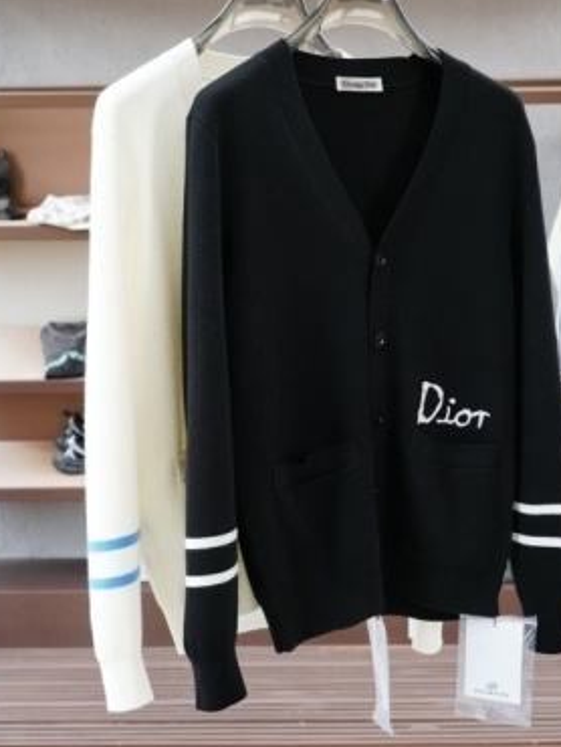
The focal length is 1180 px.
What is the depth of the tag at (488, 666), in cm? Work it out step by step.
Opposite edges: (492, 618), (492, 702)
Physical size ≈ 10.5 cm
Size in pixels = 702 − 618 = 84 px
Depth = focal length × physical size ÷ size in pixels = 1180 × 10.5 ÷ 84 = 147.5 cm
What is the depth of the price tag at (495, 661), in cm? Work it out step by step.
Opposite edges: (491, 618), (491, 702)
Physical size ≈ 10.5 cm
Size in pixels = 702 − 618 = 84 px
Depth = focal length × physical size ÷ size in pixels = 1180 × 10.5 ÷ 84 = 147.5 cm
